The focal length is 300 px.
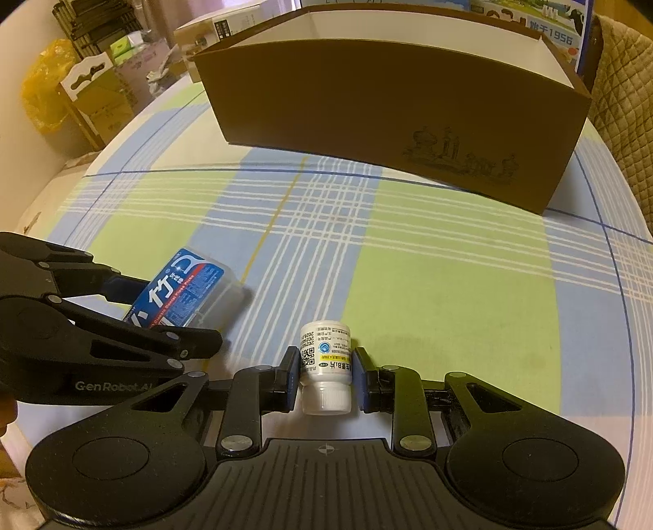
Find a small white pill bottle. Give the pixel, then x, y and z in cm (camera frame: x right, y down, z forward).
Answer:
(325, 363), at (0.0, 3.5, 13.0)

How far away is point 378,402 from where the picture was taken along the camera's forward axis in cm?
9.7

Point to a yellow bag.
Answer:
[45, 98]

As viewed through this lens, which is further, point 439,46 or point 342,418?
point 439,46

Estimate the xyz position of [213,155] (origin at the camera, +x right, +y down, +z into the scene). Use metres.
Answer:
(-0.129, -0.145, 0.312)

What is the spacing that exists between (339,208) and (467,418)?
0.200 m

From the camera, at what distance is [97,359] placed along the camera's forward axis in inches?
3.16

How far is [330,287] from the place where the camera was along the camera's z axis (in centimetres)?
20.1

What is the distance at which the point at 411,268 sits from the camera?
20.1cm

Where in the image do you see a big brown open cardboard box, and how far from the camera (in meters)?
(388, 122), 0.213 meters

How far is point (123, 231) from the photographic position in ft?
0.890

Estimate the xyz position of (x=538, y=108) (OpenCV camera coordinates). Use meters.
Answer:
(0.139, -0.114, 0.139)

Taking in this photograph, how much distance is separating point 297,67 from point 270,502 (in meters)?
0.262

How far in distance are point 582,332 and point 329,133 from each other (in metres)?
0.259

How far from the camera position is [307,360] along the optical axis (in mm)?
133

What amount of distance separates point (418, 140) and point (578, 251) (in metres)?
0.161

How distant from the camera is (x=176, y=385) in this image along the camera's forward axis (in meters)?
0.080

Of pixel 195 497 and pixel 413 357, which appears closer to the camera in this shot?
pixel 195 497

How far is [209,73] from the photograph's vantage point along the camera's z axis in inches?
9.12

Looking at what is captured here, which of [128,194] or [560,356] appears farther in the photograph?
[128,194]
